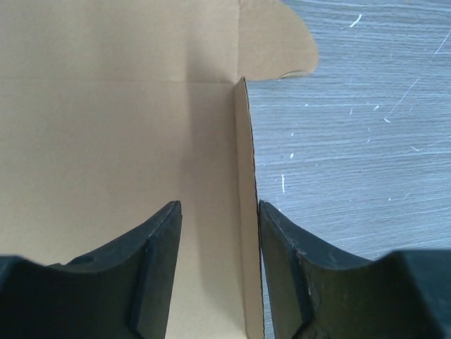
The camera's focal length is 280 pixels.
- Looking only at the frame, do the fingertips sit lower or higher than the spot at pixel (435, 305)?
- The fingertips are higher in the frame.
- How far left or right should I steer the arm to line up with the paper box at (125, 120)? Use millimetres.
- For the fingers to line up with the paper box at (125, 120), the hand should shift 63 millimetres to the left.
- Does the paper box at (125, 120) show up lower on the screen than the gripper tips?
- No.
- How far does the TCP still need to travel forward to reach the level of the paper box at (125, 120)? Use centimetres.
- In the gripper's forward direction, the gap from the tips to the paper box at (125, 120) measures 6.4 centimetres.
